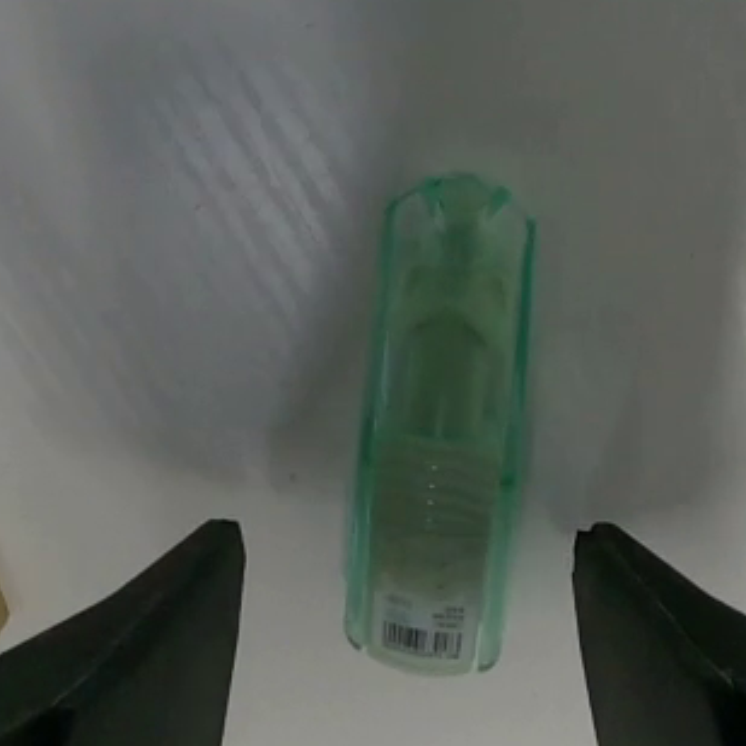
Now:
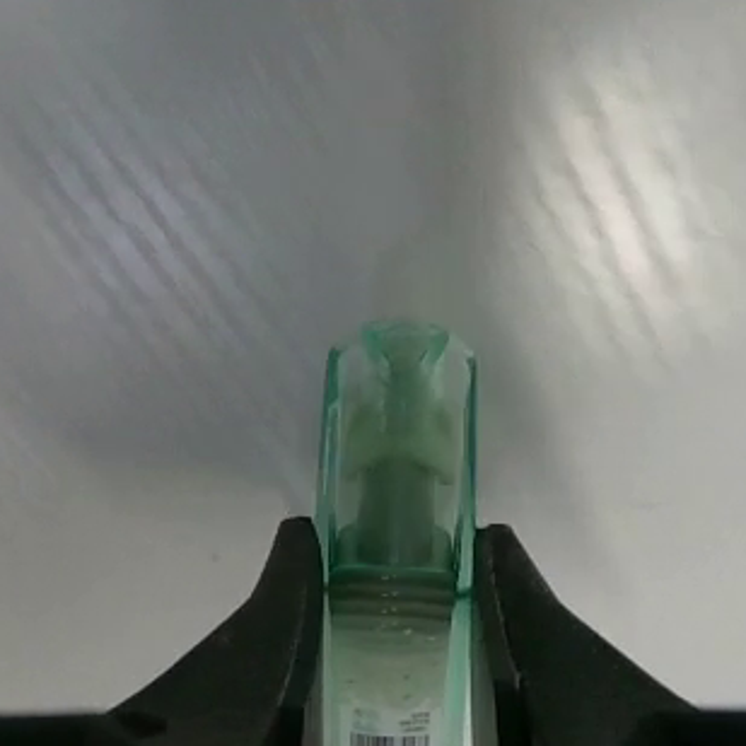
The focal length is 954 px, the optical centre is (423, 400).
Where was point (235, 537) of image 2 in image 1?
[313, 455]
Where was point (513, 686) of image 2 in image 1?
on the gripper
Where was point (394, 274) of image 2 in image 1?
[499, 166]
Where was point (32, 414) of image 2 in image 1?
[111, 303]
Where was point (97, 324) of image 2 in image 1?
[180, 208]
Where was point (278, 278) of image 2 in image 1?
[372, 166]
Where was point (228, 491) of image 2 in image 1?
[307, 403]
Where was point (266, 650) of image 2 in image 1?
on the gripper
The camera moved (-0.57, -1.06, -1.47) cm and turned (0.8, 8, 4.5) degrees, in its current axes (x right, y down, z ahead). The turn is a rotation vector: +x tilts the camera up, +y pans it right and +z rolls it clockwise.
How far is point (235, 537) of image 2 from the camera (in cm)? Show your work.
In image 1: (313, 455)
Lens distortion: small
Without the rotation = (313, 455) rotated by (-0.8, -8, -4.5) degrees = (180, 484)
Parallax in x = 180 - 235 = -55 px
Pixels from centre = 180 - 423 = -243 px
Depth = (focal length · move right - pixels from centre · move ahead) / parallax = (954 · (-0.57) - (-243) · (-1.47)) / (-55) = (-543.78 - 357.21) / (-55) = -900.99 / (-55) = 16.4 cm
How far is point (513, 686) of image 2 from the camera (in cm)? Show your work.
In image 1: it moves with the camera, so can't triangulate
Depth by eye ≈ 8.9 cm
